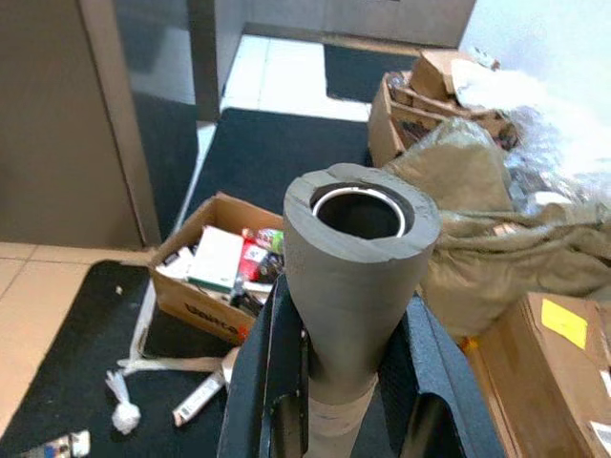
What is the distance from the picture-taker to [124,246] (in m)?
1.13

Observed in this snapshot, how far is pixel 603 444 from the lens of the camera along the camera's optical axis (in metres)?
0.62

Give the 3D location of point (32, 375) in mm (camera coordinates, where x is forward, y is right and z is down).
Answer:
(866, -629, 341)

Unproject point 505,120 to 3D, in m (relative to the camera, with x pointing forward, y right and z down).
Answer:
(1.068, 0.565, -0.302)

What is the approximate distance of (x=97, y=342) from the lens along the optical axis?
94.1cm

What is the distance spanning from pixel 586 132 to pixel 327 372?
114.7 centimetres

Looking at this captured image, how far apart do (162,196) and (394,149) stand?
729 millimetres

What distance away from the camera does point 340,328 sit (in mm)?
71

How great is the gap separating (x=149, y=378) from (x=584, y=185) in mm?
1108

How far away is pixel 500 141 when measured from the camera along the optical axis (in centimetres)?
111.5

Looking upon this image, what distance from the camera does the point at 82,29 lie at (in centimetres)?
72.2

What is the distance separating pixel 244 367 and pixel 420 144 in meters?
1.02

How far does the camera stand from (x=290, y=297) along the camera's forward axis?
0.08 m

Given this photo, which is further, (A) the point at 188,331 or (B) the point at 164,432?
(A) the point at 188,331

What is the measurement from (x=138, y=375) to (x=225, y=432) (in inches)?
38.03

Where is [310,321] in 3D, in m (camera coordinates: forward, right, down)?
(0.072, 0.001, 0.018)

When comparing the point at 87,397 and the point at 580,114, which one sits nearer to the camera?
the point at 87,397

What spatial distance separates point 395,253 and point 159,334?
103.2 cm

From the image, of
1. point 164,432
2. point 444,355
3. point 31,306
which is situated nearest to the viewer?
point 444,355

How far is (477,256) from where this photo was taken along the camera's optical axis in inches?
32.39

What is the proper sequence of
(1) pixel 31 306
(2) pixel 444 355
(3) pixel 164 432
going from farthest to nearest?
(1) pixel 31 306 → (3) pixel 164 432 → (2) pixel 444 355

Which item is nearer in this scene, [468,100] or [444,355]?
[444,355]

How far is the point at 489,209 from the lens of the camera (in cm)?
87.3
